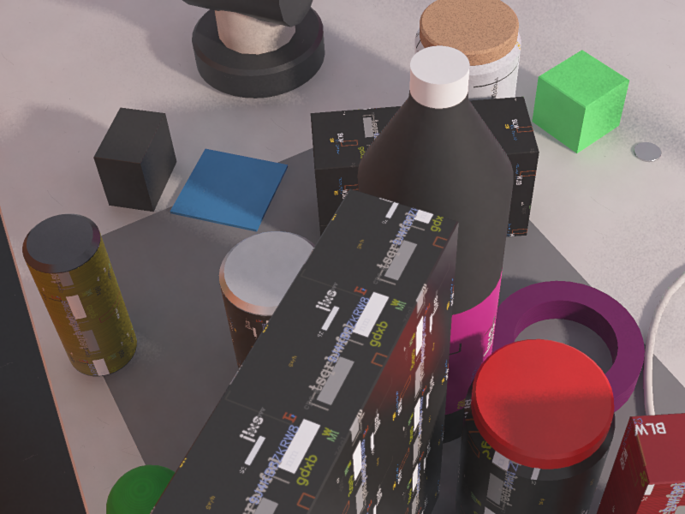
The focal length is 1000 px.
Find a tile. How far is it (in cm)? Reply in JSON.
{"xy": [229, 189], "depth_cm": 88.6}
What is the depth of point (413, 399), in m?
0.51
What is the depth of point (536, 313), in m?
0.78
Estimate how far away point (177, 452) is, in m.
0.72
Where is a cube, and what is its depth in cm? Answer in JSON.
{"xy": [580, 100], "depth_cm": 86.4}
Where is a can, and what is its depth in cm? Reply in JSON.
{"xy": [80, 293], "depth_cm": 68.9}
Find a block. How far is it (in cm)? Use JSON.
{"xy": [135, 159], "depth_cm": 83.4}
